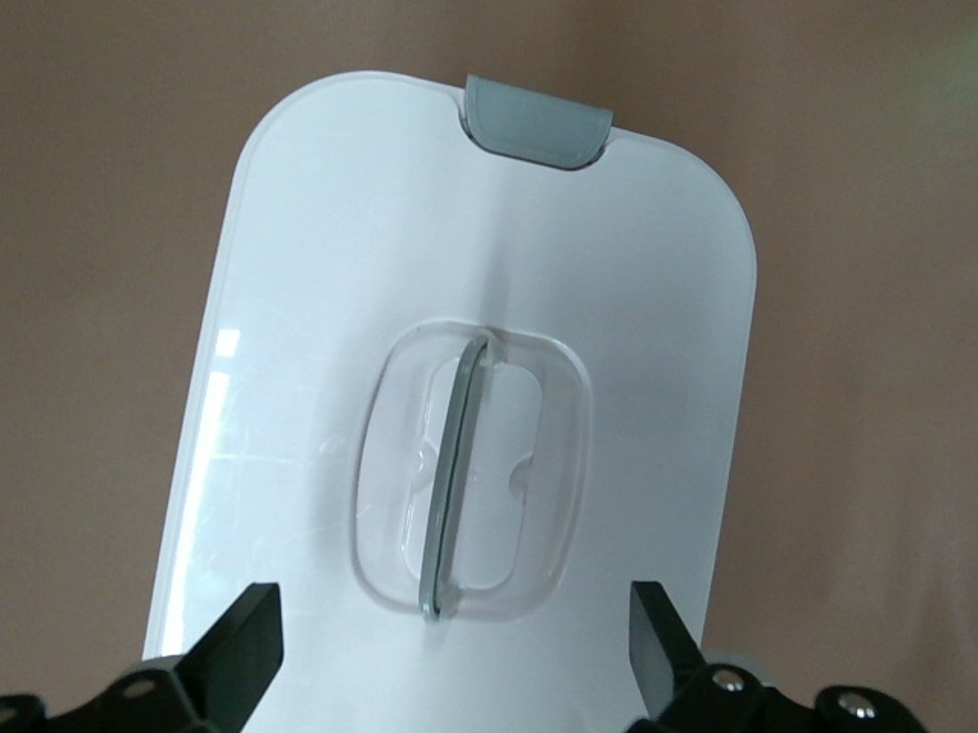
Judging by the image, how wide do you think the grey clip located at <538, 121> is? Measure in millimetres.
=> About 33 millimetres across.
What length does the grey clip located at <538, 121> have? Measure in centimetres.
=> Best guess, 6.5 centimetres.
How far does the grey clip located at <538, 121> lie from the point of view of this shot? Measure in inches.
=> The grey clip located at <538, 121> sits about 10.3 inches away.
